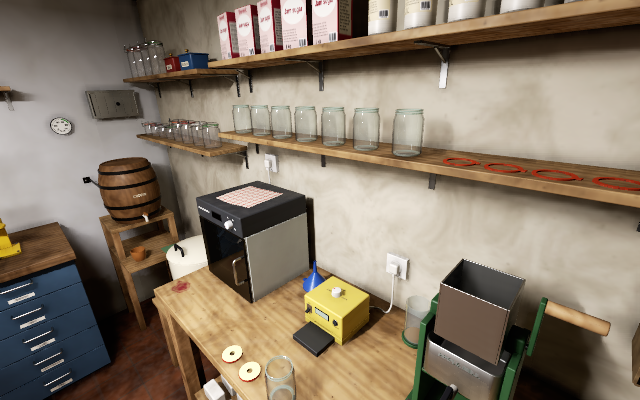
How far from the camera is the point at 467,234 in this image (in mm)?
914

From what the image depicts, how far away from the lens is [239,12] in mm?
1120

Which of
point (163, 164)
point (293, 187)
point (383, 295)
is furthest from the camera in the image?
point (163, 164)

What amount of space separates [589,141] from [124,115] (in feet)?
8.278

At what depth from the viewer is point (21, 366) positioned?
1.620m

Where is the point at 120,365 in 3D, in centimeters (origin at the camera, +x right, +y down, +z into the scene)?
(-132.1, 109.6, 198.0)

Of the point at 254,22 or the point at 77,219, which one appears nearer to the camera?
the point at 254,22

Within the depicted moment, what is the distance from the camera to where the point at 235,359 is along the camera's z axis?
3.170 feet

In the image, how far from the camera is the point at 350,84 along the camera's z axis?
3.469 feet

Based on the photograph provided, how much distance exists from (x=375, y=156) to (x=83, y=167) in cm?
220.1

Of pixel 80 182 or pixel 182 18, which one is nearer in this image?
pixel 182 18

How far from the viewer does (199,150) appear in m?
1.541

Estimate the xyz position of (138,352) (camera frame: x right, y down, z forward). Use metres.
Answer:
(-1.260, 1.058, 2.075)

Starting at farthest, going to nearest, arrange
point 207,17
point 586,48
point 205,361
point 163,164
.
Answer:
1. point 163,164
2. point 205,361
3. point 207,17
4. point 586,48

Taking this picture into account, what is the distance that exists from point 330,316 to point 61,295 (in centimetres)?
163.7

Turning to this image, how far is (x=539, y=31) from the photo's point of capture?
2.045 ft

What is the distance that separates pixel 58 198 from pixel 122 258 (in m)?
0.587

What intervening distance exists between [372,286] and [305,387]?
19.55 inches

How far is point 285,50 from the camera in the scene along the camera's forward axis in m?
0.955

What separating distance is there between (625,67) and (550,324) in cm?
64.7

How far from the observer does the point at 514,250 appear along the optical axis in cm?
83.4

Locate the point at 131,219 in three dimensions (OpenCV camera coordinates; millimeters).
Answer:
(-1272, 132, 2018)

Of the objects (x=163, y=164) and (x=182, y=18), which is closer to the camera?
(x=182, y=18)
